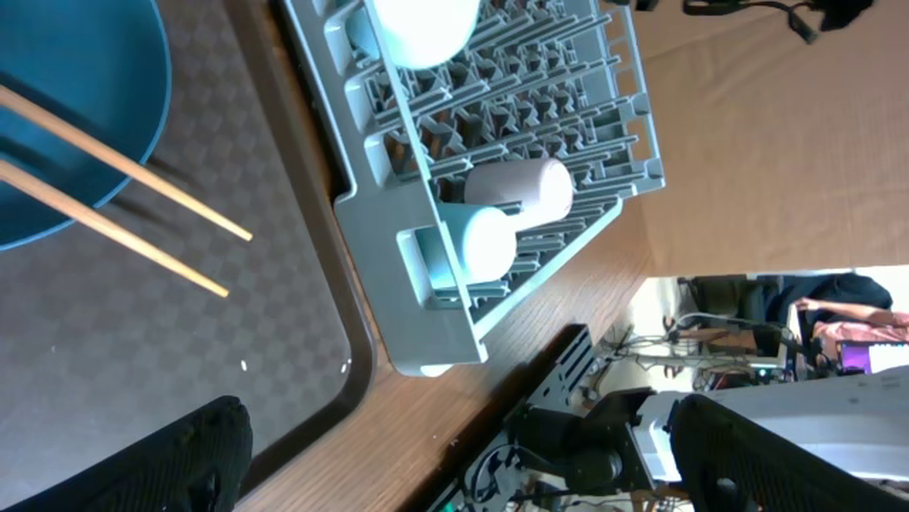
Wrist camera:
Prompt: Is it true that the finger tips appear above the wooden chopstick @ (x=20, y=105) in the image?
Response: No.

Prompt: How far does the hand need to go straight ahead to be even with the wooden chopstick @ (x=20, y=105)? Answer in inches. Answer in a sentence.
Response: The gripper's remaining advance to be level with the wooden chopstick @ (x=20, y=105) is 5.4 inches.

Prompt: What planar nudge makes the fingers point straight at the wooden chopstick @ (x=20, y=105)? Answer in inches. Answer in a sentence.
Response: The planar move that aligns the end effector with the wooden chopstick @ (x=20, y=105) is 7.5 inches to the left and 1.7 inches up.

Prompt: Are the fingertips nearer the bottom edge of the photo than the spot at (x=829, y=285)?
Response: Yes.

